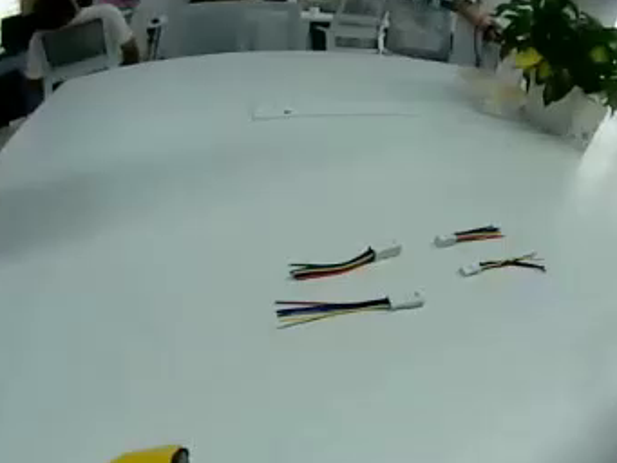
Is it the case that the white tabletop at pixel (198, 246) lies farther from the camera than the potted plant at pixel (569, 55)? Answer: no
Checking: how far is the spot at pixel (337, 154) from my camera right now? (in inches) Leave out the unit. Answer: 18
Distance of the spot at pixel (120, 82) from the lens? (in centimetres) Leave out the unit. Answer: 79
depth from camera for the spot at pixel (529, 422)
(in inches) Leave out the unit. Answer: 7
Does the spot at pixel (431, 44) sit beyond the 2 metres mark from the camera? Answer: yes
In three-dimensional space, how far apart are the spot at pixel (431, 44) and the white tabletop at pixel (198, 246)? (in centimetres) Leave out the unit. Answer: 287
